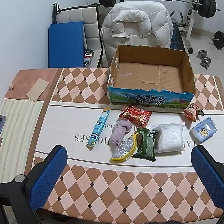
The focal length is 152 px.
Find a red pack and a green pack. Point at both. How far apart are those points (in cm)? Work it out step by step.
Red pack: pixel (135, 115), depth ≈ 57.2 cm
Green pack: pixel (146, 143), depth ≈ 50.1 cm
Gap across the image ≈ 9.8 cm
Depth gap = 57.2 - 50.1 = 7.1 cm
Total distance = √(gap across the image² + depth gap²) = √(9.8² + 7.1²) = 12.1 cm
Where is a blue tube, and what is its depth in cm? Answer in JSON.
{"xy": [98, 126], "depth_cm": 55.8}
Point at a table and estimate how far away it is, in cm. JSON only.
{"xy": [12, 121], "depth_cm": 58.1}
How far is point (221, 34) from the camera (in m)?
1.843
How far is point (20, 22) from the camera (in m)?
0.668
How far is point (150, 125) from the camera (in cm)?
58.3
